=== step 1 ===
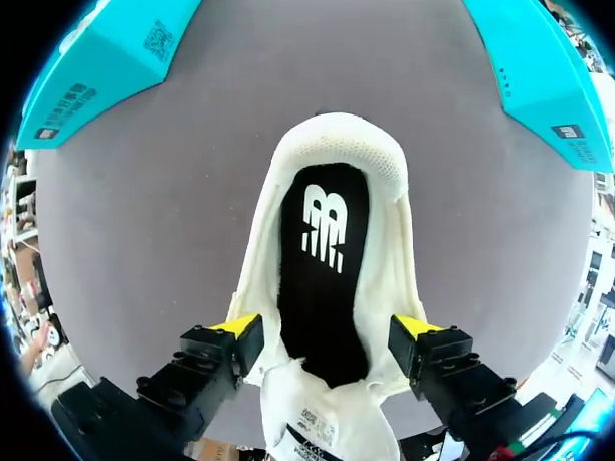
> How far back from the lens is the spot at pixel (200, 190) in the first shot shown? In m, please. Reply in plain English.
In camera coordinates, the spot at pixel (200, 190) in the first shot shown has a depth of 0.173 m.
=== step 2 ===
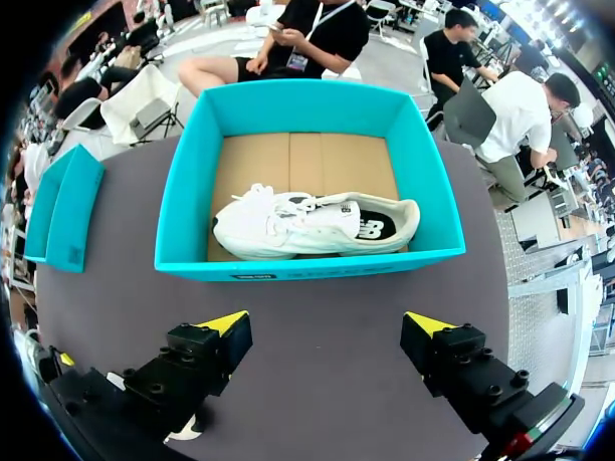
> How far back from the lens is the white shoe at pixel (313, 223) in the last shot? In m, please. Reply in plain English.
Relative to the camera, the white shoe at pixel (313, 223) in the last shot sits at a depth of 0.253 m.
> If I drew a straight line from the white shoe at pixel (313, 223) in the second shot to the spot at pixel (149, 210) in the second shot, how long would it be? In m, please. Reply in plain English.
The segment joining the white shoe at pixel (313, 223) in the second shot and the spot at pixel (149, 210) in the second shot has a length of 0.356 m.
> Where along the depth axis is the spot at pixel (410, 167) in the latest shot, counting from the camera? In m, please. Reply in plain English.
The spot at pixel (410, 167) in the latest shot sits 0.334 m from the camera.
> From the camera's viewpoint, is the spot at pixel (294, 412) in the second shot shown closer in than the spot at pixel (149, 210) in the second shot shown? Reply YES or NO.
YES
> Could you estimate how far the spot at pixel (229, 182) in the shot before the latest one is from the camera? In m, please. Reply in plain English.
The camera depth at the spot at pixel (229, 182) in the shot before the latest one is 0.172 m.
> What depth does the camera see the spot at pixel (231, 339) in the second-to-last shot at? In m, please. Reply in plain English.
The estimated depth of the spot at pixel (231, 339) in the second-to-last shot from the camera is 0.077 m.
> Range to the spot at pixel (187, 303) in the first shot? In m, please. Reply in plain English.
The camera sees the spot at pixel (187, 303) in the first shot at a depth of 0.193 m.
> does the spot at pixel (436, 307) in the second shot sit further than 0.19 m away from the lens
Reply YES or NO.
YES
